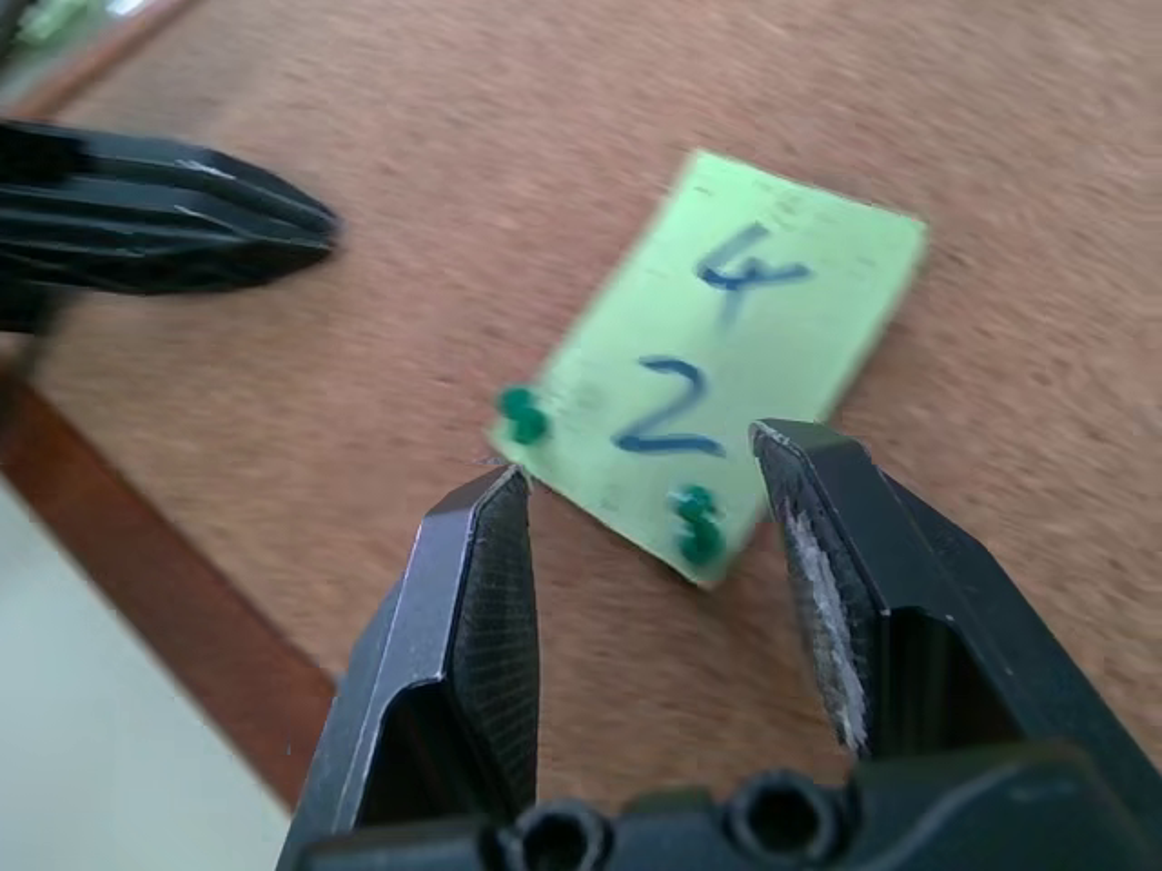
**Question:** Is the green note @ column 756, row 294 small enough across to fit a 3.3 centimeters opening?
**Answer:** no

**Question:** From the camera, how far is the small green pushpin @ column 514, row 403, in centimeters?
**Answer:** I'd estimate 14.0 centimeters.

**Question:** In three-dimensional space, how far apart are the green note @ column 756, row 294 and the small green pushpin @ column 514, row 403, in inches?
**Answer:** I'd say 2.2 inches.

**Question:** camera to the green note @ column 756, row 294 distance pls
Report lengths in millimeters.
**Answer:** I'd say 149 millimeters.

